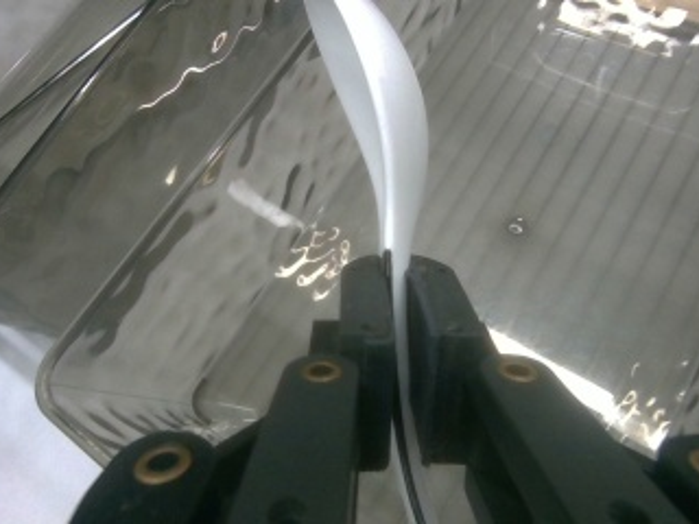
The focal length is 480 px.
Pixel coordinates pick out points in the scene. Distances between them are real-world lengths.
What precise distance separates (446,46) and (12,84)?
241 mm

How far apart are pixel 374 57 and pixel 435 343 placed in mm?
59

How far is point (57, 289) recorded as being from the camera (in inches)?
6.79

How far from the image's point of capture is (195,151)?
0.671ft

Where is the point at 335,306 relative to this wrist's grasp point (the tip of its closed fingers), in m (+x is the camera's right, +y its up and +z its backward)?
(-0.015, -0.011, -0.078)

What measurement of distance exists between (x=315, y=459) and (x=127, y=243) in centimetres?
16.9

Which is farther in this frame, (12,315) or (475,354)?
(12,315)

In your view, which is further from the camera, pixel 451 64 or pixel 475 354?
pixel 451 64

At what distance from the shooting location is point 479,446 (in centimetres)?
6.9

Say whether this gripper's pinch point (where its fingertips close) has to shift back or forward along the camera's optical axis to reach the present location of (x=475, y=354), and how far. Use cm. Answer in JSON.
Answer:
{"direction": "back", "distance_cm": 3.7}

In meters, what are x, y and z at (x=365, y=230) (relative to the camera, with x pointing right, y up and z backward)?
(0.007, 0.013, -0.199)

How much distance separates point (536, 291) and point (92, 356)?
0.15 meters

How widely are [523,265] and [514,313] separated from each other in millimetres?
20

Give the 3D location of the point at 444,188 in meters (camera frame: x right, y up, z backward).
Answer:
(0.040, 0.031, -0.199)

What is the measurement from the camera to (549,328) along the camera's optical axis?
173mm

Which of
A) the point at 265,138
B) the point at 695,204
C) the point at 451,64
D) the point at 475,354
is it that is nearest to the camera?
the point at 475,354

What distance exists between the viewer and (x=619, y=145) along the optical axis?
19.4cm

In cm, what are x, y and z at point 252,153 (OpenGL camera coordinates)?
(-3.0, 3.4, -14.8)

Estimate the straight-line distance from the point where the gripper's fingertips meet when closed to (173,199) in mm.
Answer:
64

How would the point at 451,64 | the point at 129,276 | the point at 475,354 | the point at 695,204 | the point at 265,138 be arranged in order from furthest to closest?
the point at 451,64
the point at 695,204
the point at 265,138
the point at 129,276
the point at 475,354

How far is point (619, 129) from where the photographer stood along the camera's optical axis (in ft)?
0.65

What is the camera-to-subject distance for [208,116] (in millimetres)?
202

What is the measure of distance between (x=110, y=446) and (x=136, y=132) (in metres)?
0.11

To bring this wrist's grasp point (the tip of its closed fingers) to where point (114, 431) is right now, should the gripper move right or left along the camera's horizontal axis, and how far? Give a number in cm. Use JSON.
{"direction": "left", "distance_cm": 7.0}

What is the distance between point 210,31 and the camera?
18.0 cm

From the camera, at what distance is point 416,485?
80 millimetres

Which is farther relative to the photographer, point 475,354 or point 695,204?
point 695,204
